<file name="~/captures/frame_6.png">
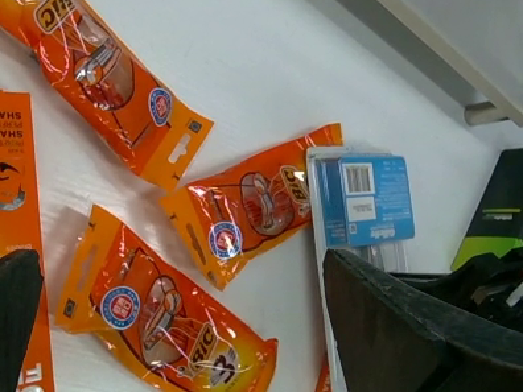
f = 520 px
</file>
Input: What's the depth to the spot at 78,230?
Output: about 30.5 cm
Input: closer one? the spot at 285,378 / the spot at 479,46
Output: the spot at 285,378
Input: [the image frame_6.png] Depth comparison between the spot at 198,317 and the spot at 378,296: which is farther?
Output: the spot at 198,317
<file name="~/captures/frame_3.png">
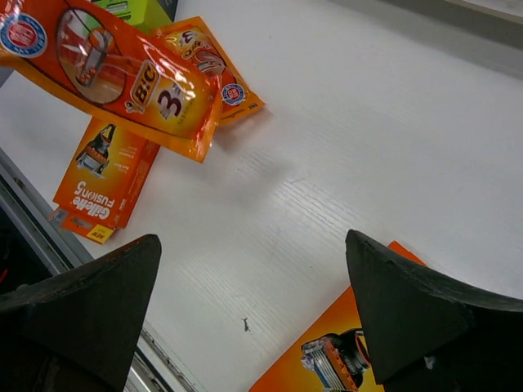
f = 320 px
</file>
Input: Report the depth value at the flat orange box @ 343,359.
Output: about 24.5 cm
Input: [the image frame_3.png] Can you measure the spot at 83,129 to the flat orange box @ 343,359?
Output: about 42.2 cm
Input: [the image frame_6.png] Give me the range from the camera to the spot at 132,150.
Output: about 30.6 cm
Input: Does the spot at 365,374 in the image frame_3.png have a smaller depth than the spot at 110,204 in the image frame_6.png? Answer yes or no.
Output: yes
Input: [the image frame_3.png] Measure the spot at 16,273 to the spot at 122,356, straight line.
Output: about 38.3 cm
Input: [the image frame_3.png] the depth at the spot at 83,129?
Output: about 43.7 cm
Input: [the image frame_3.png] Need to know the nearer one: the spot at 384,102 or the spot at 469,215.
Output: the spot at 469,215
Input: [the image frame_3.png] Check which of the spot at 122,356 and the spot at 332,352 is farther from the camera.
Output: the spot at 332,352
